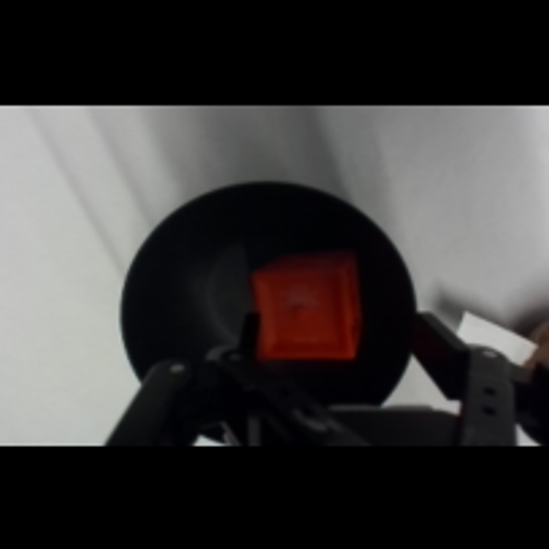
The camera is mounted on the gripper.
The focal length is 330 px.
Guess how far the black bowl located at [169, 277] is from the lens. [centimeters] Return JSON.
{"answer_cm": 21.8}
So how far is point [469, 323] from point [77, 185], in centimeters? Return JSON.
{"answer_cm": 28.6}
